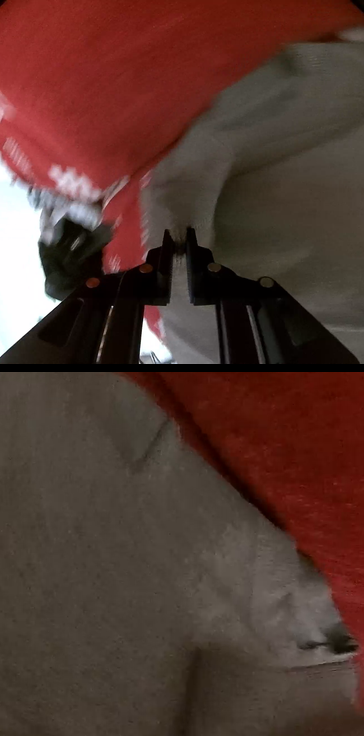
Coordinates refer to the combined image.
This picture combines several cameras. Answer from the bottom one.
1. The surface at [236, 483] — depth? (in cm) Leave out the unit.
23.3
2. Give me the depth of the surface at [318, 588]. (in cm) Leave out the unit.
26.5
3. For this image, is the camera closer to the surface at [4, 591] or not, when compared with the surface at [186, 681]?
yes
